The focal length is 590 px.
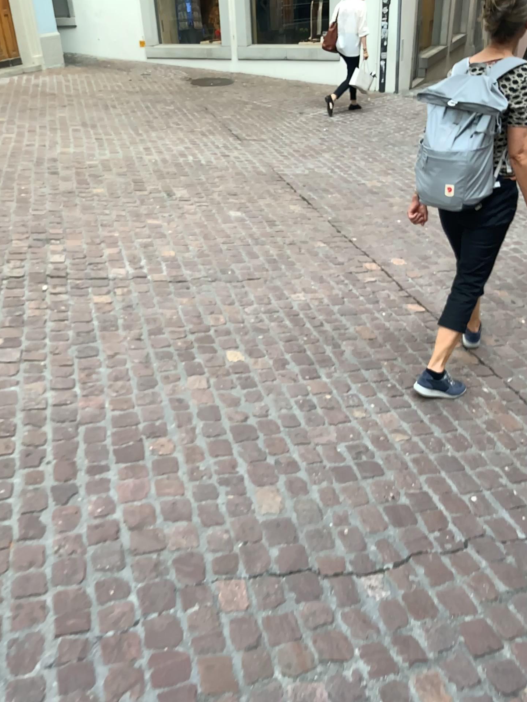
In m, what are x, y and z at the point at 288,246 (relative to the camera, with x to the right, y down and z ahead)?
(0.17, -0.70, 3.89)

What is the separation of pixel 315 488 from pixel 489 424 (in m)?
0.85

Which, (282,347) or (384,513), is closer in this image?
(384,513)

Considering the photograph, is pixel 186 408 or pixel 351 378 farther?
pixel 351 378

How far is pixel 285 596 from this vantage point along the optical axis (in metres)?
1.66

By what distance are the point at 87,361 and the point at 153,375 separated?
0.30 meters

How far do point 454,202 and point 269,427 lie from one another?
112 centimetres

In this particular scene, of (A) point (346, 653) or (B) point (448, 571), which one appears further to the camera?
(B) point (448, 571)

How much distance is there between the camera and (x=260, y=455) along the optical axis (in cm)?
216

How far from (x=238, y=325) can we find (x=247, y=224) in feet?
4.73

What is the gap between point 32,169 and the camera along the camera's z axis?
4.93m

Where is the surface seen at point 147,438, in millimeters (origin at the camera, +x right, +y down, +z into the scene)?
(-427, 325, 2180)

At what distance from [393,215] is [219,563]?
11.5ft

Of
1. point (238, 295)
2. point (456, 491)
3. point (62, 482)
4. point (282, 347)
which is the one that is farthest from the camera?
point (238, 295)

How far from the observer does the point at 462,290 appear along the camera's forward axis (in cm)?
245

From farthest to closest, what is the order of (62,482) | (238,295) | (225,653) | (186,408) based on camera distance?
(238,295), (186,408), (62,482), (225,653)

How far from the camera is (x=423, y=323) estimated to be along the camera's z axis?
10.3ft

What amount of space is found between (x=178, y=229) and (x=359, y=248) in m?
1.24

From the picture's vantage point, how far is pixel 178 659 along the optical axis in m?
1.48

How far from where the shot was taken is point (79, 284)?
318 centimetres

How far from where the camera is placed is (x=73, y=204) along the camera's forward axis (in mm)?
4246

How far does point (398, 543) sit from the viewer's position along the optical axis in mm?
1863

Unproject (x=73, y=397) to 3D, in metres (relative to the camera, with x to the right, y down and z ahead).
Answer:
(-0.76, 0.19, 2.35)
